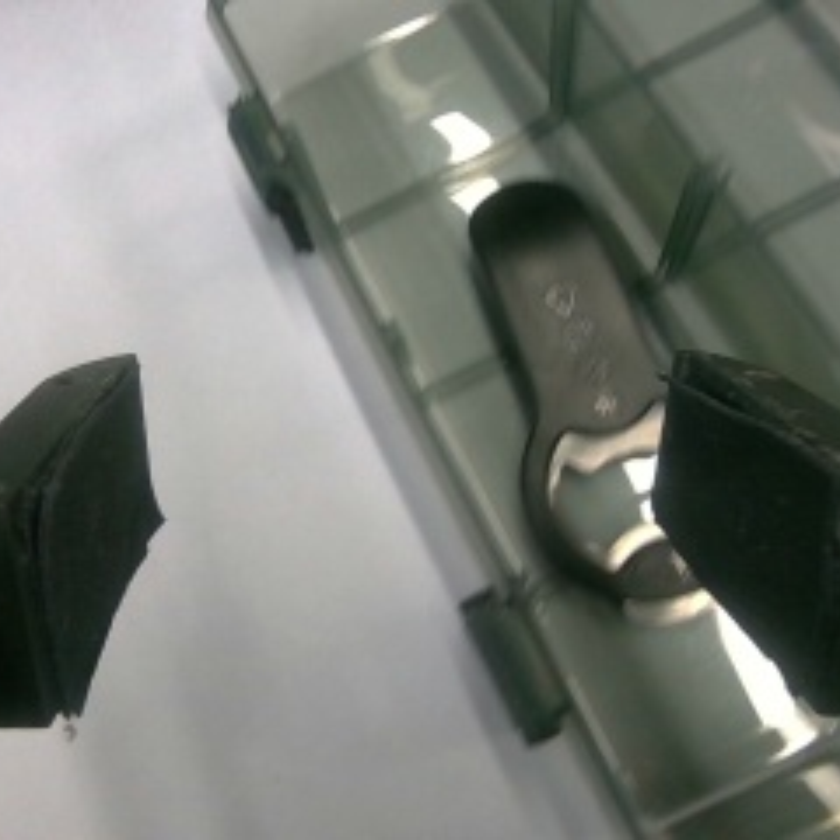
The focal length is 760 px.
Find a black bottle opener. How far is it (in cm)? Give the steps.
Position in the image: (547, 250)
Edge pixels: (541, 183), (624, 599)
Span in pixels = sqrt((624 - 541)^2 + (599 - 183)^2) = 424 px
True span ≈ 9.2 cm
Distance = focal length * true span / span in pixels = 760 * 9.2 / 424 = 16.5 cm
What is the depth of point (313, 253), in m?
0.190
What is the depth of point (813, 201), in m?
0.168
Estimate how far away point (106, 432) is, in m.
0.087
